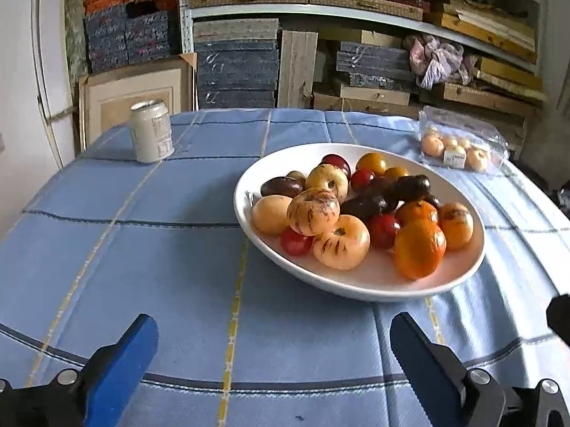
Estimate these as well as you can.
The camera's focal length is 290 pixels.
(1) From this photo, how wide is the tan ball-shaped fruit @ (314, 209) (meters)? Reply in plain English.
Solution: The estimated width of the tan ball-shaped fruit @ (314, 209) is 0.039 m.
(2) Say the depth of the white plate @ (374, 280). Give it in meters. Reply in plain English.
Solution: The distance between the lens and the white plate @ (374, 280) is 0.219 m.
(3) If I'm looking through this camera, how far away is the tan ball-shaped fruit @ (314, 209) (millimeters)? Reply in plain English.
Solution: Relative to the camera, the tan ball-shaped fruit @ (314, 209) sits at a depth of 202 mm.
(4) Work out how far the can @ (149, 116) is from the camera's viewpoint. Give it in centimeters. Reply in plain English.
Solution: In camera coordinates, the can @ (149, 116) has a depth of 36.4 cm.
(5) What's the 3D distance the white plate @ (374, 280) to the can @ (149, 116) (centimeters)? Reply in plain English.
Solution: The distance of the white plate @ (374, 280) from the can @ (149, 116) is about 36.1 cm.
